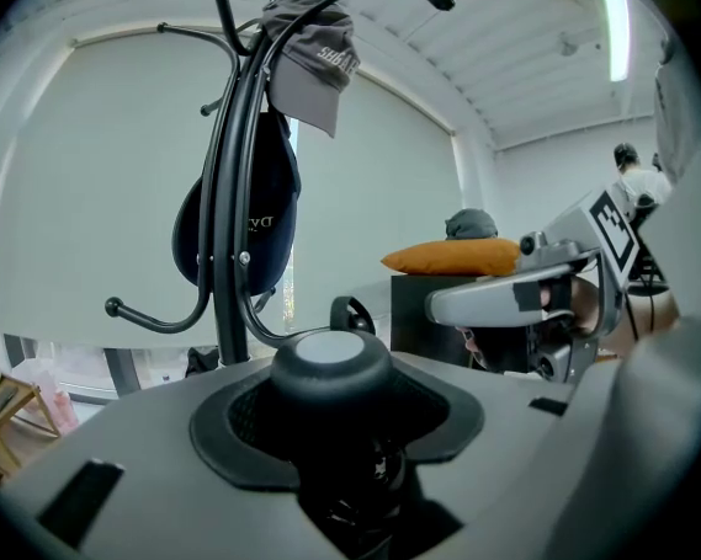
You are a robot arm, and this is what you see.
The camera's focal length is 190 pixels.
Query: Find the depth of the spot at (345,267). [centimeters] Just the number.
Result: 95.8
Query: Of the spot at (253,368) and the spot at (479,353), which one is farther from the camera?
Result: spot at (479,353)
Query: Any idea how far the spot at (253,368) is from the spot at (345,267) (centimeters)? Just the number.
Result: 88.1
Query: From this vantage point, how far off is the spot at (308,230) (centimeters)? Just the number.
Result: 83.7
Query: Can you tell how far the spot at (336,385) is from the camera (centimeters)? Just the number.
Result: 7.5
Query: How far back from the lens is the spot at (196,383) (centimeters)? Just the number.
Result: 6.4
Query: please estimate depth for the spot at (381,271)
[centimeters] Just the number.
Result: 109.6
Query: What's the length of the vector from the spot at (479,353) to the spot at (336,385) (centimeters)? Just the number.
Result: 13.6
